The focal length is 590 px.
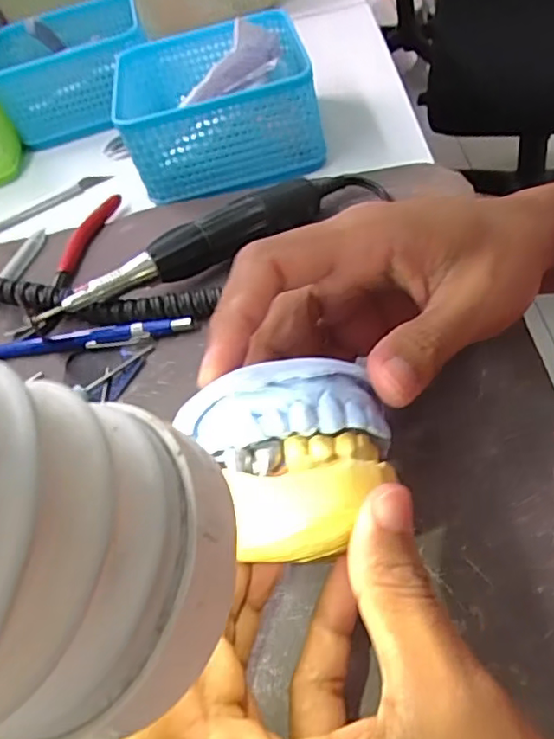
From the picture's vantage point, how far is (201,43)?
0.465 metres

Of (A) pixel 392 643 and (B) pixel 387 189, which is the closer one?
(A) pixel 392 643

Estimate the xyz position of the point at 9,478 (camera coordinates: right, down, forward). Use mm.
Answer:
(-35, 14, 81)

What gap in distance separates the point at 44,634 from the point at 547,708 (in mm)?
160

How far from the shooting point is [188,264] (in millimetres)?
343

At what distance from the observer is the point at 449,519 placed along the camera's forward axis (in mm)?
218

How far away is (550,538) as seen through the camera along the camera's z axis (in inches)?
8.04

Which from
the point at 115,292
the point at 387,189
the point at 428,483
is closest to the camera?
the point at 428,483

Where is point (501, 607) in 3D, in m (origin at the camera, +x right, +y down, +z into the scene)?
(0.077, 0.082, 0.193)

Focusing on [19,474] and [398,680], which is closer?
[19,474]

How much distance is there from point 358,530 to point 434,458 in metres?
0.101

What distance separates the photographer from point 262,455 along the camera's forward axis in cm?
17.0

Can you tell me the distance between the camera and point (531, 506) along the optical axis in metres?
0.214

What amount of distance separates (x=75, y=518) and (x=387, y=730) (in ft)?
0.280

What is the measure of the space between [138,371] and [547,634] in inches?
8.85

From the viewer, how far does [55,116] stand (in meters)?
0.521

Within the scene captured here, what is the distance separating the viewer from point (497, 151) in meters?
1.389

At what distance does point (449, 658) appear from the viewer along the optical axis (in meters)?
0.126

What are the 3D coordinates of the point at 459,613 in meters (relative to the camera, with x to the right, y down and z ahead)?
(0.063, 0.084, 0.196)

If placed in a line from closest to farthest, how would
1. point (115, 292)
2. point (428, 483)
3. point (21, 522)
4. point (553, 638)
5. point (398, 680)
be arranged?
point (21, 522) → point (398, 680) → point (553, 638) → point (428, 483) → point (115, 292)

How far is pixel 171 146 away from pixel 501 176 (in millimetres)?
1288

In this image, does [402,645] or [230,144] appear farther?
[230,144]
